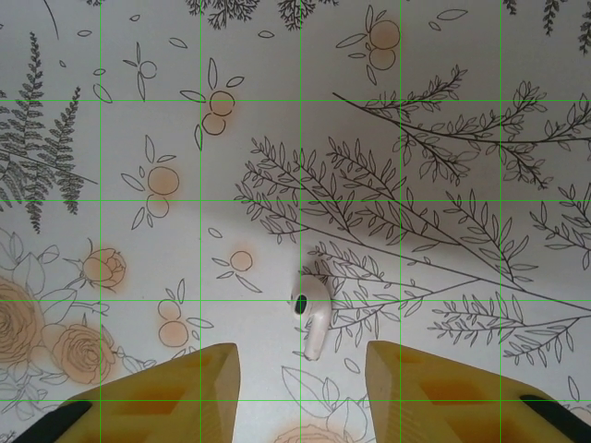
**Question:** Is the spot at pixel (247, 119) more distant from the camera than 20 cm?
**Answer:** no

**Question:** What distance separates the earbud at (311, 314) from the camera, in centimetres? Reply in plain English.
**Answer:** Approximately 13.1 cm.

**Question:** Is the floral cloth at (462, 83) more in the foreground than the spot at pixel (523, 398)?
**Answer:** no

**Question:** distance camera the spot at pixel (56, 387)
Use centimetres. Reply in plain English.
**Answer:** 15.5 cm.

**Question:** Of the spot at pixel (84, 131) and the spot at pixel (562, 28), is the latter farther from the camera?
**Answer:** no

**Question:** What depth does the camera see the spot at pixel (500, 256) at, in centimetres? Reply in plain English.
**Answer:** Around 12.4 cm.

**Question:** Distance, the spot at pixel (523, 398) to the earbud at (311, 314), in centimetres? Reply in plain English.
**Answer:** 7.8 cm

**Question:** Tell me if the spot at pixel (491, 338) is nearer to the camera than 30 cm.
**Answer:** yes

